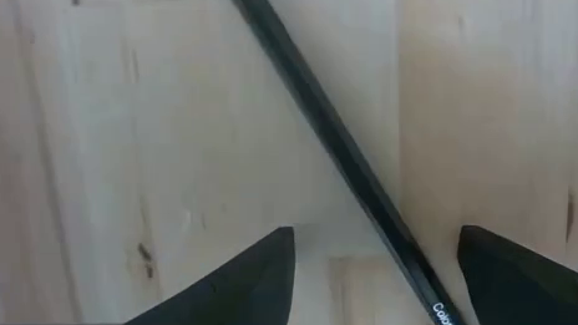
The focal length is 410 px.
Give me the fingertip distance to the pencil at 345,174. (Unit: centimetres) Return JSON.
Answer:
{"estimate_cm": 2.0}
